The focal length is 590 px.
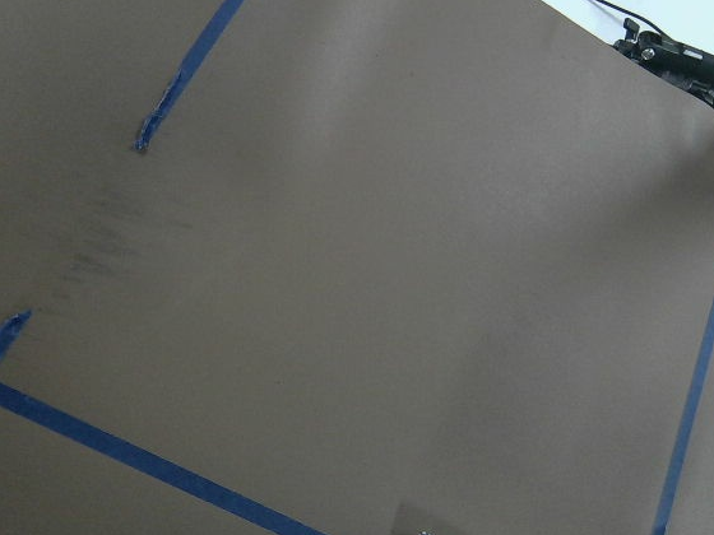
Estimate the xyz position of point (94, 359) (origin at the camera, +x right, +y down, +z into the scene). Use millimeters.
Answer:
(-136, 48, 311)

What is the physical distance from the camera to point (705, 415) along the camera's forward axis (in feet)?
1.328

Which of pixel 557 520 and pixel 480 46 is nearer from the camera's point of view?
pixel 557 520

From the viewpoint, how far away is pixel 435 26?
0.411 metres

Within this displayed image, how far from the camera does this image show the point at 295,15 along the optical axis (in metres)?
0.383

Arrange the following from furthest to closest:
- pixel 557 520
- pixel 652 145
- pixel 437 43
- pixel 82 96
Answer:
1. pixel 652 145
2. pixel 437 43
3. pixel 557 520
4. pixel 82 96

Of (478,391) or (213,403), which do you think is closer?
(213,403)

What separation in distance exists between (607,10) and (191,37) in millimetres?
445

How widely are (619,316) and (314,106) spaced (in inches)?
9.76

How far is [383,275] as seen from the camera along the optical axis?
0.363m

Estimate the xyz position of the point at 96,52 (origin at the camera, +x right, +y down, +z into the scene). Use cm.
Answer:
(-15.0, -12.4, 34.4)

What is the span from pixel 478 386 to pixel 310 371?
10.6cm

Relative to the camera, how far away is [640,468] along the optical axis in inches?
15.03

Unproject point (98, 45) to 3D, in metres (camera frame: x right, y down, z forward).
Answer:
(-0.150, -0.129, 0.345)

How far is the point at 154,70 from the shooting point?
0.351m

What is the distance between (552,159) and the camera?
0.414 meters

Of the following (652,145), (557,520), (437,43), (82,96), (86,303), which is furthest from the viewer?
(652,145)

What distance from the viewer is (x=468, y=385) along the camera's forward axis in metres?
0.363

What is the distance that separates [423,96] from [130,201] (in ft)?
0.652

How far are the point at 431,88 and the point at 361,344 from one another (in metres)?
0.180

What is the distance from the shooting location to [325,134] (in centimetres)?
37.2

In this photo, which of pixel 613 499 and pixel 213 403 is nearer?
pixel 213 403

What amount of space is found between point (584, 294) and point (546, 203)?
67mm
